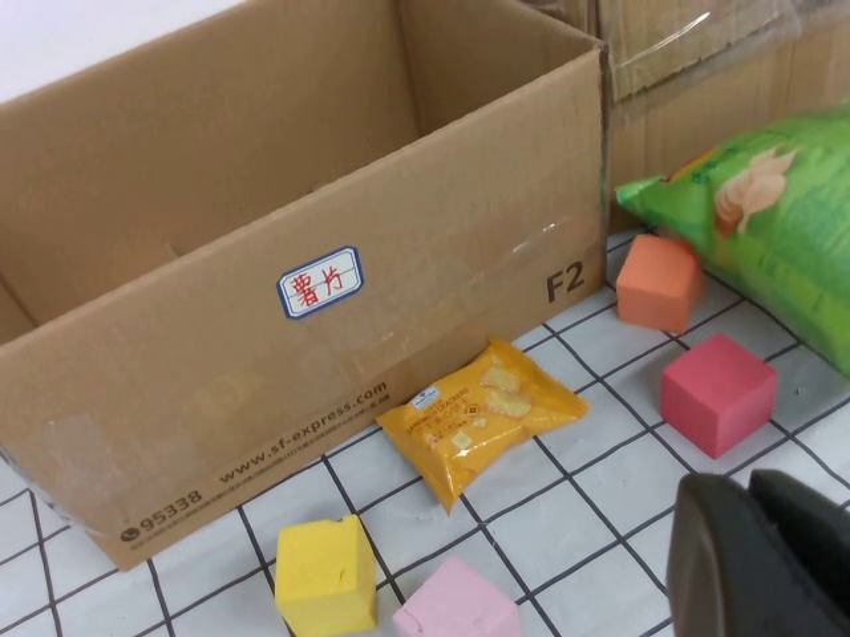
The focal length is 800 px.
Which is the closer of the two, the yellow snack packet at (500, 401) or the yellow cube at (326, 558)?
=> The yellow cube is the nearer one.
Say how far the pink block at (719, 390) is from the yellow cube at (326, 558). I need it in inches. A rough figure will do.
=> Just about 7 inches.
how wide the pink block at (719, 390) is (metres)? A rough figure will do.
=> 0.05 metres
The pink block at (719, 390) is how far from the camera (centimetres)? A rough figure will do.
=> About 35 centimetres from the camera.
